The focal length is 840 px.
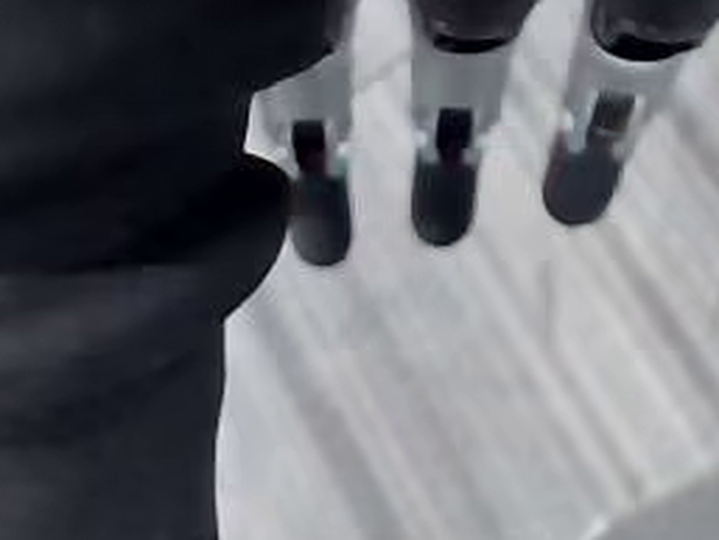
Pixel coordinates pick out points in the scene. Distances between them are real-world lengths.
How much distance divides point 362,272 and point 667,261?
0.688ft

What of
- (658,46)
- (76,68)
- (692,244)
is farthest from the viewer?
(692,244)

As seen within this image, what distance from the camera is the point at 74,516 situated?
62mm

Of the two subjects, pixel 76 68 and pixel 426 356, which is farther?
pixel 426 356

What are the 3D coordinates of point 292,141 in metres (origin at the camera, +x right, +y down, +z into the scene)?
(-0.011, -0.022, 0.147)

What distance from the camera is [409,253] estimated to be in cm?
58.6

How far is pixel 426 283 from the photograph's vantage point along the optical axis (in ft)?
1.888

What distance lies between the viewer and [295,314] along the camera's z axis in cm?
62.0

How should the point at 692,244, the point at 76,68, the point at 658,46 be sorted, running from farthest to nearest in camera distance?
the point at 692,244 > the point at 658,46 > the point at 76,68

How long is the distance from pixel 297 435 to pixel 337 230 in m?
0.456

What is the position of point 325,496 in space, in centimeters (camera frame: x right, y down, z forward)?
(-2.3, 15.9, 58.1)

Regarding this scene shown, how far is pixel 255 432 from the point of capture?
0.617m

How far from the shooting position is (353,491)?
571mm

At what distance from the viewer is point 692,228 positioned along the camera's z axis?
502 mm

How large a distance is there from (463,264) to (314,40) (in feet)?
1.654

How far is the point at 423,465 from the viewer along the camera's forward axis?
0.551 m

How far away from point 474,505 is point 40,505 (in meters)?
0.497

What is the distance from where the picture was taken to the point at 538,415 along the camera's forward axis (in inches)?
20.55

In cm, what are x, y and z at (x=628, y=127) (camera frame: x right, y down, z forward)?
(4.9, -2.6, 15.3)

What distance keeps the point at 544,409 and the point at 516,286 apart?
8.3 cm

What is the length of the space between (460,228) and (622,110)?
51 millimetres

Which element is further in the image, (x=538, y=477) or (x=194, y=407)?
(x=538, y=477)
